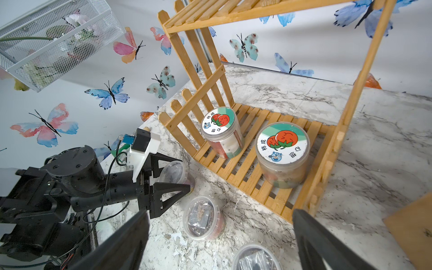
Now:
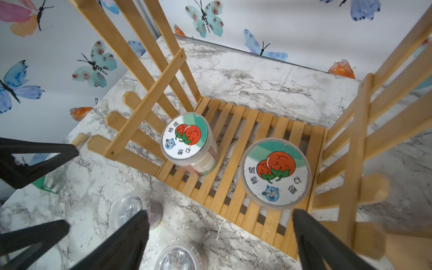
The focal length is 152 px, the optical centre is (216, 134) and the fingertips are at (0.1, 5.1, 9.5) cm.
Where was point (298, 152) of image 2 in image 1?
[301, 130]
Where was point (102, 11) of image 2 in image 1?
[179, 39]
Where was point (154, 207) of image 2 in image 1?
[189, 180]
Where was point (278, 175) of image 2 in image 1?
[283, 145]
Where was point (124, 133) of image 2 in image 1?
[179, 115]
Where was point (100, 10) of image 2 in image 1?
[178, 39]
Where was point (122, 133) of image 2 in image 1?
[178, 115]
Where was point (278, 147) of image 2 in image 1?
[286, 127]
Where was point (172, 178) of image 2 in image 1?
[204, 159]
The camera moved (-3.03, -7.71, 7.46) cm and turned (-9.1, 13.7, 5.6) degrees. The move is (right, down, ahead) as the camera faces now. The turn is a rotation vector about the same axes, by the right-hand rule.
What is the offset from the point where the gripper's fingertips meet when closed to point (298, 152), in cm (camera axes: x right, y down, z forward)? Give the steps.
Same point in image 1: (301, 130)
Lens distortion: small
Corrected for the turn = (301, 130) rotated by (9.1, -13.7, -5.6) degrees = (258, 101)
Shift in y = 101 - 152 = -51 px
Pixels from centre = 101 - 134 = -33 px
Depth = (focal length × move down - pixels from centre × move ahead) / shift = (152 × (-7.71) - (-33) × 7.46) / (-51) = (-1171.92 - (-246.18)) / (-51) = -925.74 / (-51) = 18.2 cm
Right of the camera ≈ 9.8 cm
Down from the camera ≈ 2.0 cm
From the fingertips = (right, down, depth) - fingertips = (9.8, 2.0, 18.2) - (0.1, 5.1, 9.5) = (9.7, -3.1, 8.7) cm
Between the fingers? no
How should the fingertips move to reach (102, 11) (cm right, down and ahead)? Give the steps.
Same point in image 1: (179, 39)
Lens distortion: small, but non-square pixels can throw off triangulation
Depth by eye ≈ 16.2 cm
Right of the camera ≈ -12.3 cm
Down from the camera ≈ -12.3 cm
From the fingertips = (right, down, depth) - fingertips = (-12.3, -12.3, 16.2) - (0.1, 5.1, 9.5) = (-12.4, -17.4, 6.7) cm
Between the fingers? no
